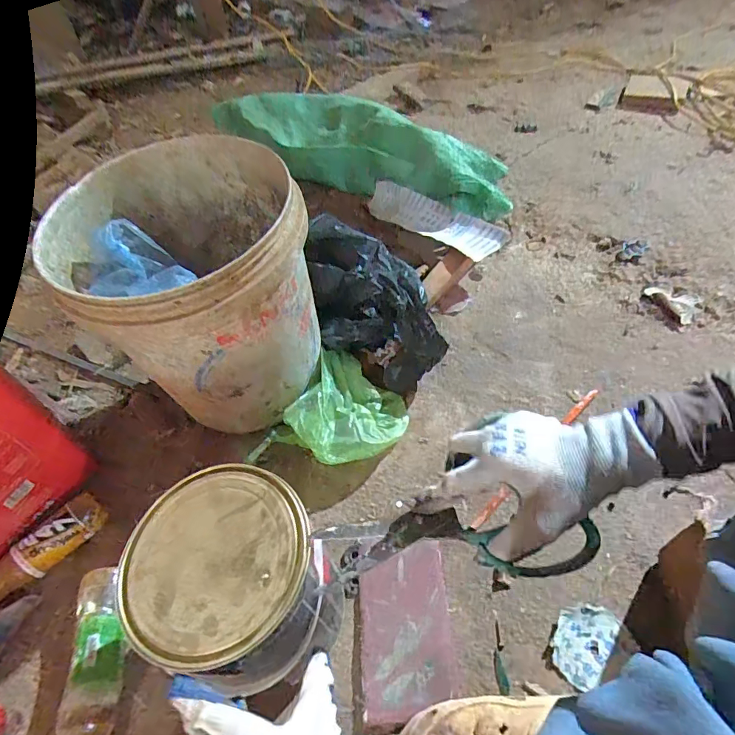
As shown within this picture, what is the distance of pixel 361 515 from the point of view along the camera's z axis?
0.641 meters

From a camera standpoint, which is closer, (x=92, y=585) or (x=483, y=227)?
(x=92, y=585)

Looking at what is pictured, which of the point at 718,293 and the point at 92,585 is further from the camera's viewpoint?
the point at 718,293

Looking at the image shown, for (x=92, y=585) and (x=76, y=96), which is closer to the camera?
(x=92, y=585)

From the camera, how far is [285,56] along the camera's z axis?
1.585 meters

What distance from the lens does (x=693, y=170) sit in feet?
3.510

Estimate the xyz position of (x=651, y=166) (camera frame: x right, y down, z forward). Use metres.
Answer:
(0.665, -0.471, 1.067)

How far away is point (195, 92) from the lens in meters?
1.600

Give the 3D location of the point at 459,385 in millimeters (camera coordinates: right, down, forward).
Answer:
(153, 30, 754)

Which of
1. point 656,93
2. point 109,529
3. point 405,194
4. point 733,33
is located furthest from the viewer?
point 733,33

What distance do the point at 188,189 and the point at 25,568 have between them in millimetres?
553

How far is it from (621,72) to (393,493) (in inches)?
63.44

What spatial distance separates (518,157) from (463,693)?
1.140 meters

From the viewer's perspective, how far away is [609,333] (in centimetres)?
79.1

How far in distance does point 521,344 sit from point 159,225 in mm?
615

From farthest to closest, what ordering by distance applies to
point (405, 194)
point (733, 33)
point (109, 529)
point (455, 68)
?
point (733, 33)
point (455, 68)
point (405, 194)
point (109, 529)

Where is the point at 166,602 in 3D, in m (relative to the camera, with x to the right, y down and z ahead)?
(-0.172, 0.201, 0.389)

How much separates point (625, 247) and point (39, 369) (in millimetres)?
1160

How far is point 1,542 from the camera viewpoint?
0.596m

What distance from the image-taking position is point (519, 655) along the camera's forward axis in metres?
0.515

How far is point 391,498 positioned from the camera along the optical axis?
2.130ft

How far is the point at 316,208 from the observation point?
1.215 metres

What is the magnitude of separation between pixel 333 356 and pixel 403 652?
413 millimetres
